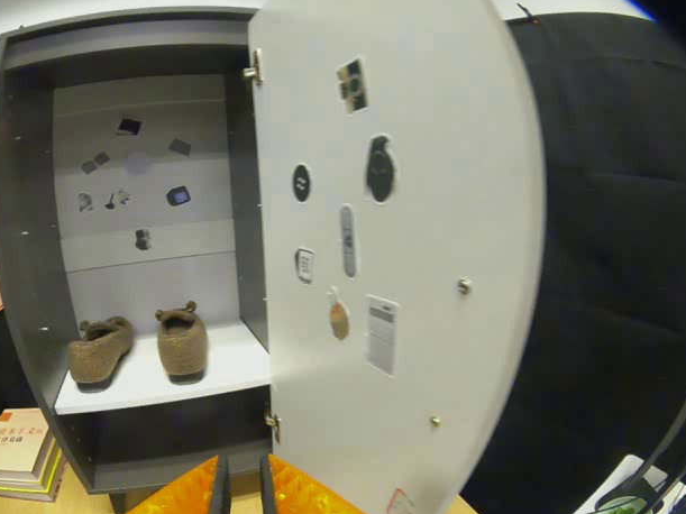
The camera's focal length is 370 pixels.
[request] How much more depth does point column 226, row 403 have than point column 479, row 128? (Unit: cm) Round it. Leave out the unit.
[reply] 50
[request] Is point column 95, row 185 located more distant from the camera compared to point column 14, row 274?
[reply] Yes.
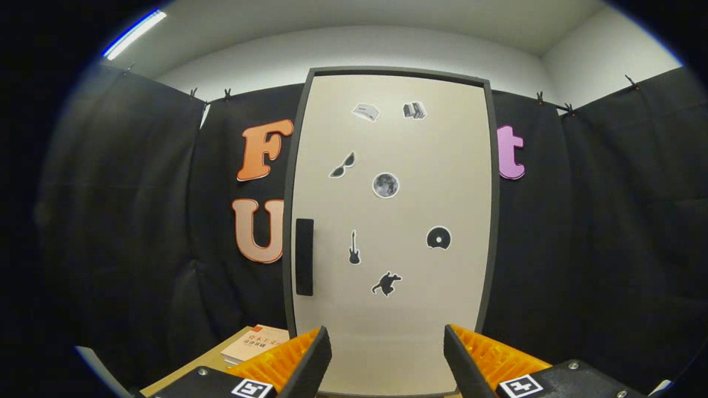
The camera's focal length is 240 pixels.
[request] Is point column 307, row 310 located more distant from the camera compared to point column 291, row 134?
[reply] No.
